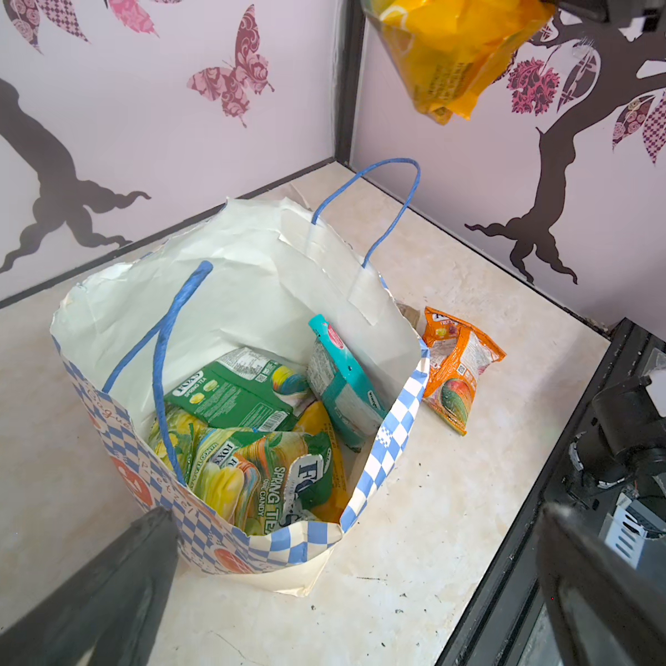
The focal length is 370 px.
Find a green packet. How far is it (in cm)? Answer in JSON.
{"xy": [244, 392], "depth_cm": 47.0}
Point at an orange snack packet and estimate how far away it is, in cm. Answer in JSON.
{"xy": [463, 348], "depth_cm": 50.7}
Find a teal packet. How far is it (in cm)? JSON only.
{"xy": [341, 384], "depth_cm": 40.4}
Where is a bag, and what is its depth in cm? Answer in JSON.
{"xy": [263, 267], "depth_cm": 43.0}
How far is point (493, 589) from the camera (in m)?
0.413
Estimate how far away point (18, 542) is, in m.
0.382
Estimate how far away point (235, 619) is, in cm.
36.9
